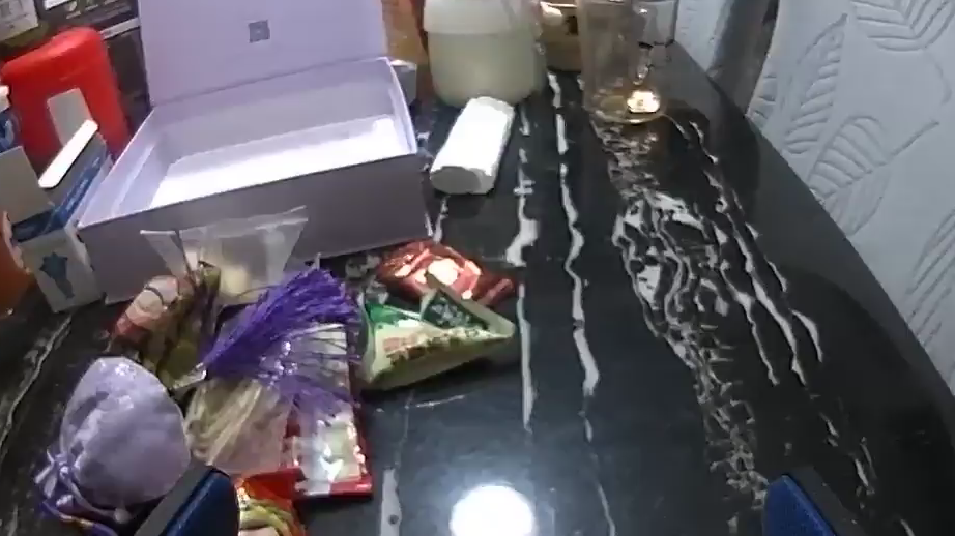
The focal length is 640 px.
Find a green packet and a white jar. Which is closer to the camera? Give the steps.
Green packet: pixel (408, 349), depth ≈ 28.6 cm
White jar: pixel (483, 17), depth ≈ 49.4 cm
Comparison: 28.6 < 49.4
Answer: green packet
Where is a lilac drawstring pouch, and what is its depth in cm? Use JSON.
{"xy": [120, 455], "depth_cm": 22.0}
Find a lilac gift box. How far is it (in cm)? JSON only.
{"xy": [269, 78], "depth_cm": 51.7}
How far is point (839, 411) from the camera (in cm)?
26.0
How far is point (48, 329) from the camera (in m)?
0.342
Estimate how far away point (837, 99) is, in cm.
46.4
